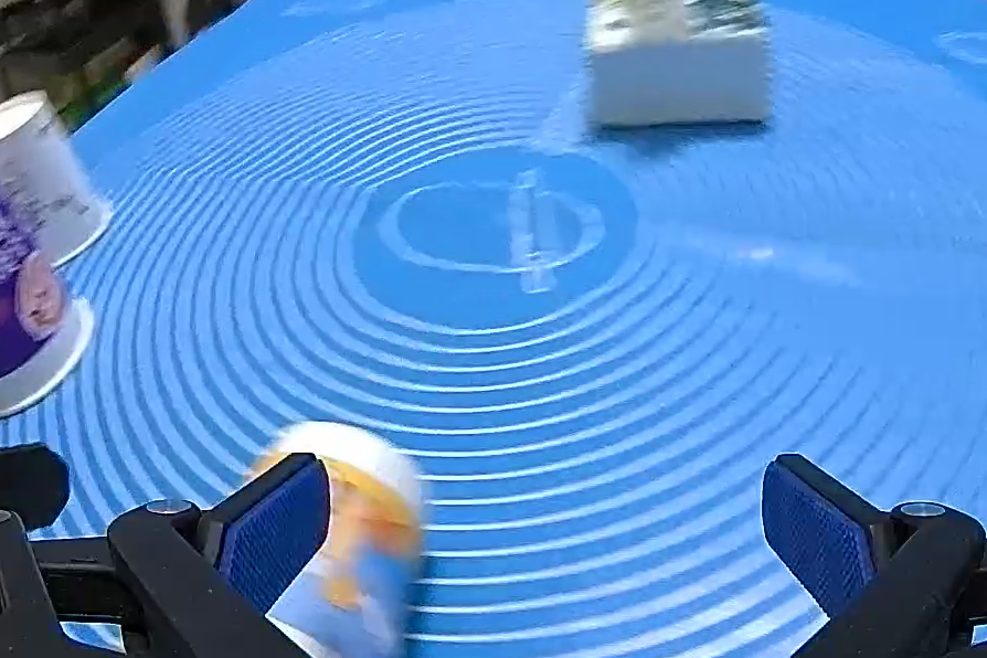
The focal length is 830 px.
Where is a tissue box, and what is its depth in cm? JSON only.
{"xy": [692, 61], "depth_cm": 38.8}
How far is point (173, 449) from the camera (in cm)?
28.4
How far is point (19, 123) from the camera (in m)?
0.346
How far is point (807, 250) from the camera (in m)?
0.333
